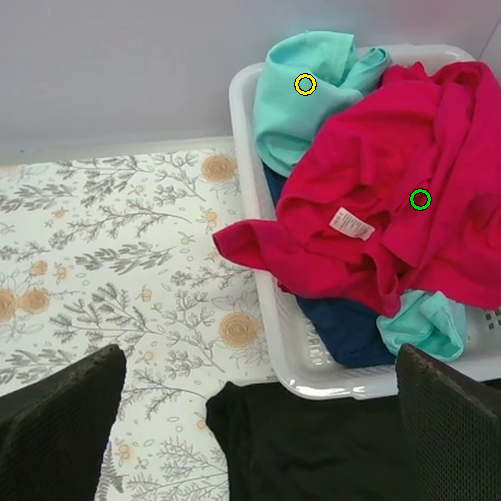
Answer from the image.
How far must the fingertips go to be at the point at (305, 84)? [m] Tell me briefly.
0.370 m in a straight line.
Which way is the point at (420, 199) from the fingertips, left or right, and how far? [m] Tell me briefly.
0.139 m to the right, roughly.
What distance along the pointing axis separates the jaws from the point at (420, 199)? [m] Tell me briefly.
0.250 m forward.
